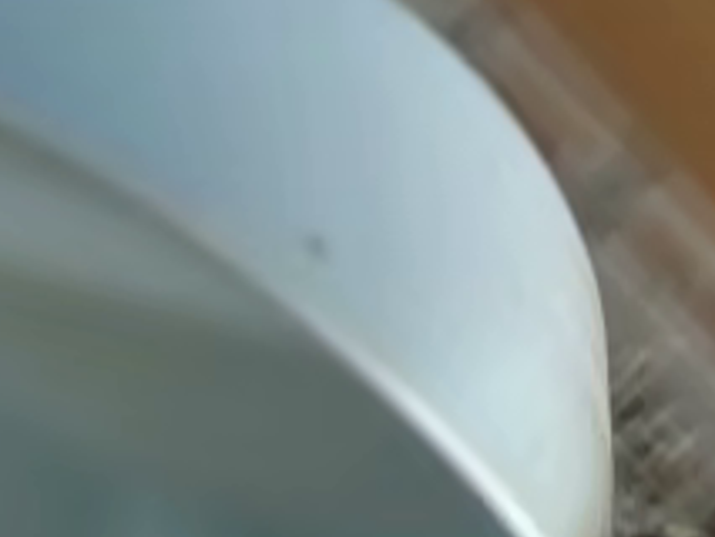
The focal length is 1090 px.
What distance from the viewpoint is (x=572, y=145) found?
0.445 meters

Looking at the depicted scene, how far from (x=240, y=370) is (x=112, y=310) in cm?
2.0

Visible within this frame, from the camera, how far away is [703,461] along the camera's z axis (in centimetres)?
44.9

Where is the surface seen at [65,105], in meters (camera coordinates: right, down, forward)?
(-0.019, -0.011, 0.076)

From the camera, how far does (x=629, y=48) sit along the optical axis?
0.522 m

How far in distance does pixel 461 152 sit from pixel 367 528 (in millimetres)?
72

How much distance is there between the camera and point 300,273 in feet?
0.248

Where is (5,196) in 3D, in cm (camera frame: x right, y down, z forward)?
(-4.5, -1.0, 15.5)

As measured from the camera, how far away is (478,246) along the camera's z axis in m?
0.091

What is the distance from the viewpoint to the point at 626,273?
443mm

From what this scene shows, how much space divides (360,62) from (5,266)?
8.1 cm

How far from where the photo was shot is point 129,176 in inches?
2.93

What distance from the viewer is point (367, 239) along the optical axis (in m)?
0.082

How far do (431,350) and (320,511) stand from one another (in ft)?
0.276

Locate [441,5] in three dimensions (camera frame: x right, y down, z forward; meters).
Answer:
(0.037, -0.112, 0.464)

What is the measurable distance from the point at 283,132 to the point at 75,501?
0.098 meters

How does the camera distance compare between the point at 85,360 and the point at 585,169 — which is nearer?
the point at 85,360

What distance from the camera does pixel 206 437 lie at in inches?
6.39
